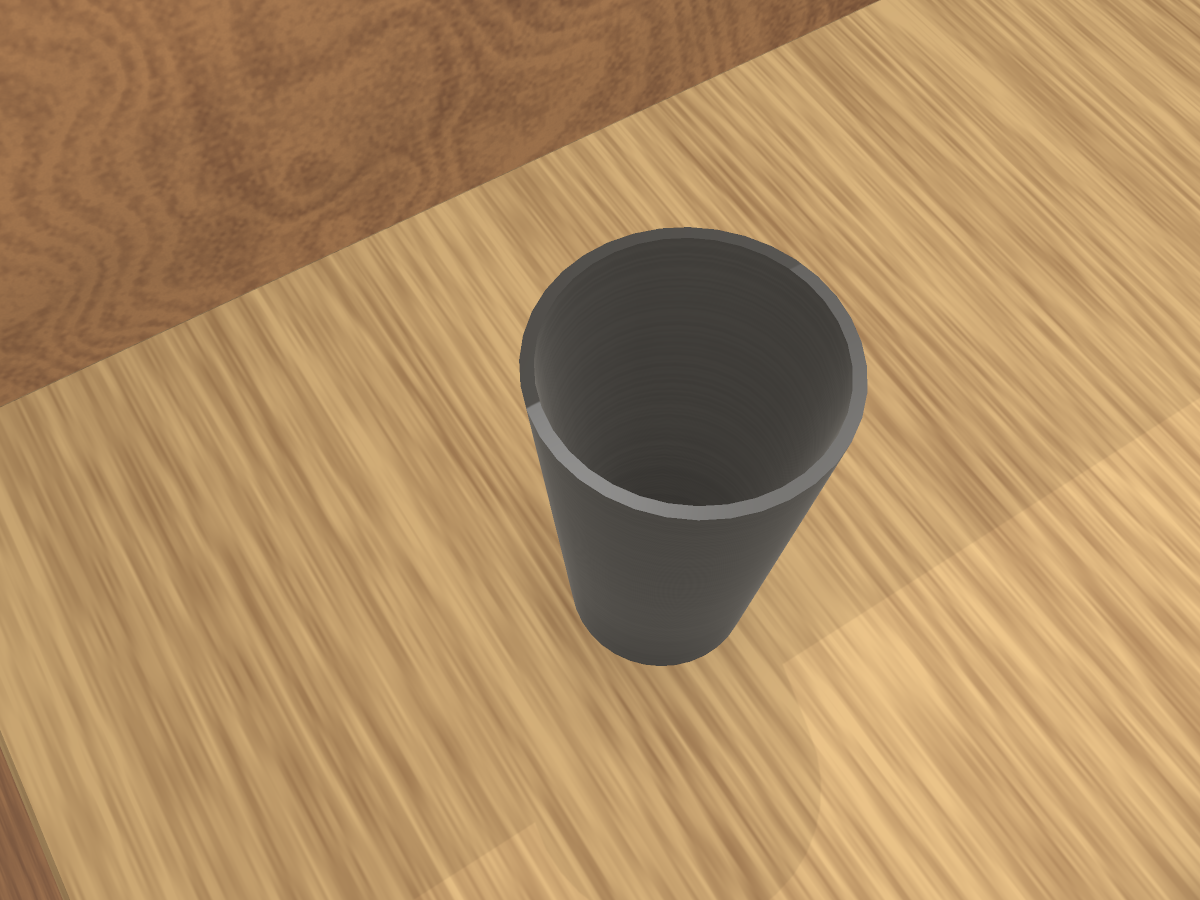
The cup located at (684, 420) and the point at (832, 242): distance? Taking depth into account, the cup located at (684, 420) and the point at (832, 242) are 12.3 centimetres apart.
Which of the two, the point at (852, 421) or the cup located at (684, 420), is further from the camera? Comparing the point at (852, 421) with the cup located at (684, 420), the object at greater depth is the cup located at (684, 420).
Report the depth value at the point at (865, 437). The image puts the point at (865, 437) at a depth of 37.4 centimetres.
What's the range from the camera to the point at (691, 547)? The point at (691, 547) is at a depth of 24.7 centimetres.
